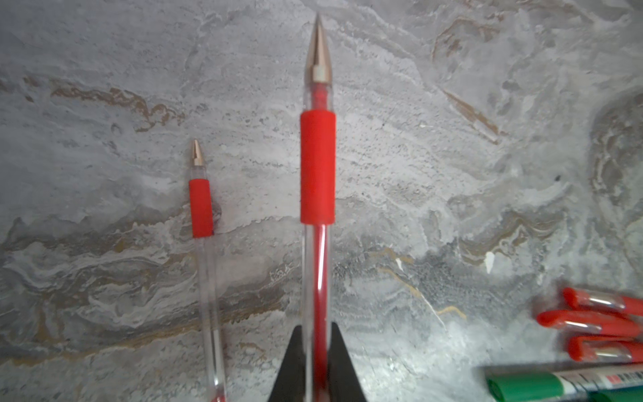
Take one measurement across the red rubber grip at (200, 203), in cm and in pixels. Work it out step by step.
True size ≈ 2.9 cm
Edges: (198, 179), (204, 237)
Size in the image = √((204 − 198)² + (237 − 179)²) = 58 px
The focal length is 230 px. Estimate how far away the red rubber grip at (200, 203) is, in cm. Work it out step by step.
Distance from the camera = focal length × true size ÷ size in the image = 230 × 2.9 ÷ 58 = 11.5 cm
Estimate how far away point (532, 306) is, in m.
0.144
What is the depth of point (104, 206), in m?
0.120
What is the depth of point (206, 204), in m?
0.121
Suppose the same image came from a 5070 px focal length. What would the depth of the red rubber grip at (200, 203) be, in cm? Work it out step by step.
Distance from the camera = focal length × true size ÷ size in the image = 5070 × 2.9 ÷ 58 = 253.5 cm
